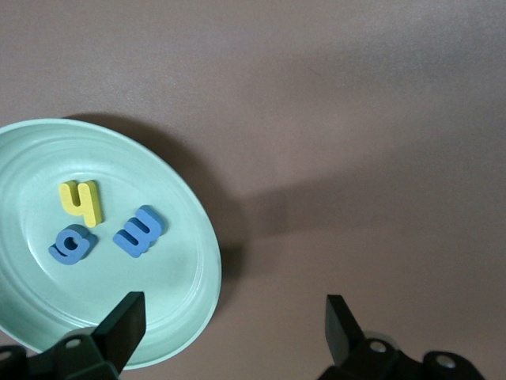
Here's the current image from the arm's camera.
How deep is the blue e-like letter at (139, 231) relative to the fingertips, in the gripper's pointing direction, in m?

0.060 meters

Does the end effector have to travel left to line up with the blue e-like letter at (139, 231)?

yes

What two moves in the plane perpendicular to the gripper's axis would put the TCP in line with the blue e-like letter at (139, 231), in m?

0.074 meters to the left / 0.029 meters up

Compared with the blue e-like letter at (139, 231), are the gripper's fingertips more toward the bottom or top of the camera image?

bottom

